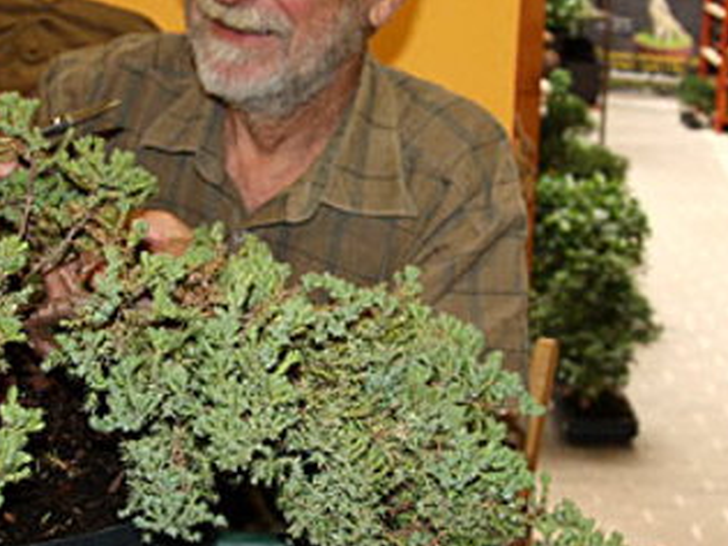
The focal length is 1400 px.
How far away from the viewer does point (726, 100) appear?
10001 millimetres

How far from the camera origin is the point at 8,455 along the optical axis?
60 cm

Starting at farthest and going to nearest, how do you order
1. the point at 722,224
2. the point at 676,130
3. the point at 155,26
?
1. the point at 676,130
2. the point at 722,224
3. the point at 155,26

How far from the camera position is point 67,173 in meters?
0.77

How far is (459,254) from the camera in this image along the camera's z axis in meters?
1.70

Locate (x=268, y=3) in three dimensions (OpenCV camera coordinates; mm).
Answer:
(-118, -335, 1722)

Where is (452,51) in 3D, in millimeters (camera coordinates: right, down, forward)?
(165, -415, 2634)

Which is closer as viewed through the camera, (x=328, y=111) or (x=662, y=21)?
(x=328, y=111)

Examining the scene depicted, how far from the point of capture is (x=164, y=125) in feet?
6.26

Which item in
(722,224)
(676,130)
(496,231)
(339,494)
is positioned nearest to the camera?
(339,494)

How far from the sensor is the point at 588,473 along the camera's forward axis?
14.5ft

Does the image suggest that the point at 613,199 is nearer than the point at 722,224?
Yes

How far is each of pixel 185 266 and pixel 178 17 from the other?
206cm

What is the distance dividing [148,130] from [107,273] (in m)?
1.28

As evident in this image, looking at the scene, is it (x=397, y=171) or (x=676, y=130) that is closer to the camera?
(x=397, y=171)

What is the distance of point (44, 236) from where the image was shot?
777mm

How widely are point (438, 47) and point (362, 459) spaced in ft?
6.64

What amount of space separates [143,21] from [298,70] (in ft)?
3.15

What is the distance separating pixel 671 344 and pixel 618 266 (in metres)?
1.24

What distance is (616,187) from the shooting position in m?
4.77

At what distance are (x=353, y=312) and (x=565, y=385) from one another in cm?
404

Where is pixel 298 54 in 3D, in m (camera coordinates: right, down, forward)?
(-0.08, -0.27, 1.74)

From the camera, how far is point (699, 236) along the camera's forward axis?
727cm
